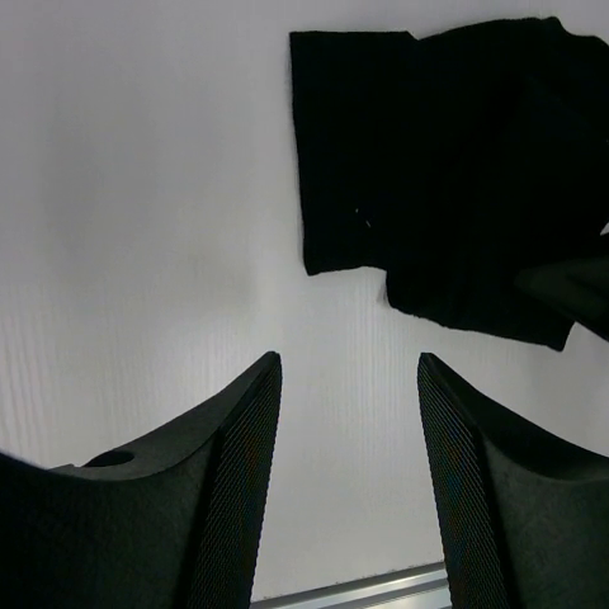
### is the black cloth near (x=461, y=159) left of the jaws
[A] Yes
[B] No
[B] No

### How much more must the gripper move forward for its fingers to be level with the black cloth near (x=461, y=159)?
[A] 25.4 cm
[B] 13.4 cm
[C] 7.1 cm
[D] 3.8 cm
[A] 25.4 cm

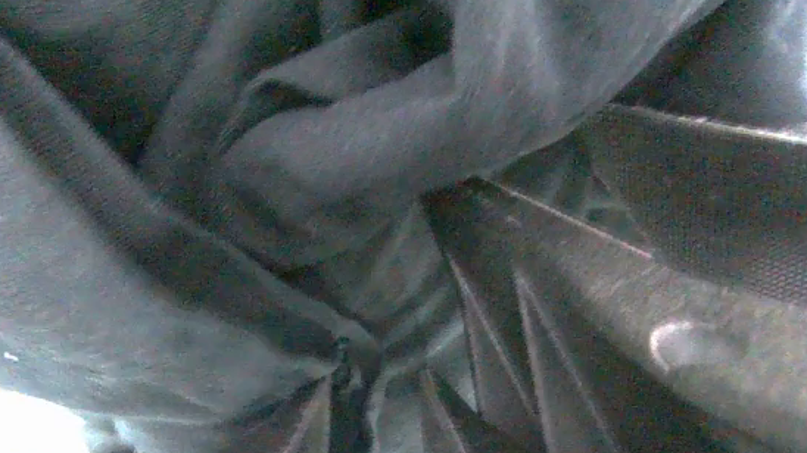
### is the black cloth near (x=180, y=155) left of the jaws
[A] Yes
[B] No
[A] Yes

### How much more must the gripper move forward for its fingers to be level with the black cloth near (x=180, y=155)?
1.0 cm

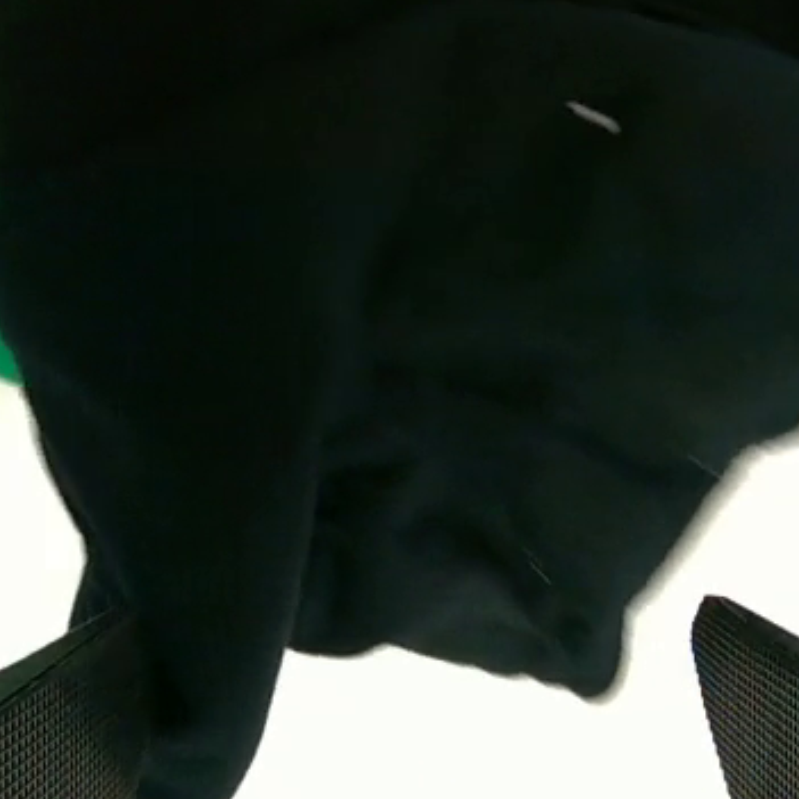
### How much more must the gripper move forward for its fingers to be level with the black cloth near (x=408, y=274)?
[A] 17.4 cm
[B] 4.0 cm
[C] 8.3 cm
[C] 8.3 cm

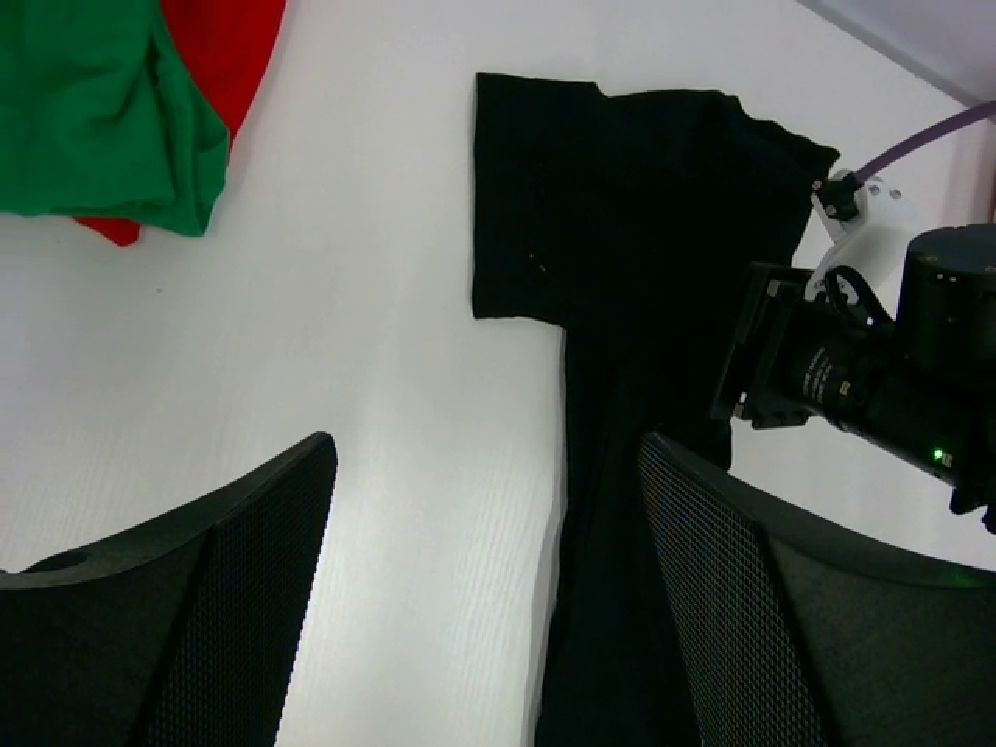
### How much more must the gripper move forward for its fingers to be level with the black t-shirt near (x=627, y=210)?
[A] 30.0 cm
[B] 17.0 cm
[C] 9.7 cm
[A] 30.0 cm

